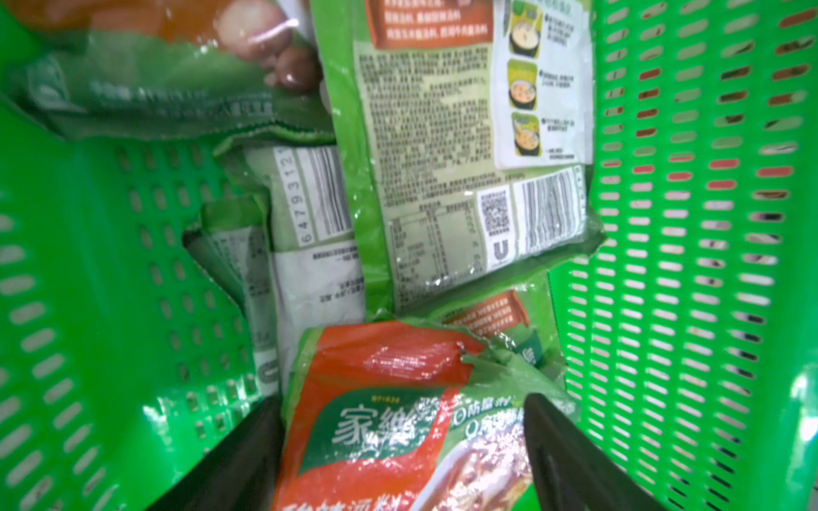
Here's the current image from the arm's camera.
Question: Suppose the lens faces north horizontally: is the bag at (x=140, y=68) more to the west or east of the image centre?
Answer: west

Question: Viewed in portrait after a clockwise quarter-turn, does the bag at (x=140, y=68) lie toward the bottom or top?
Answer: top

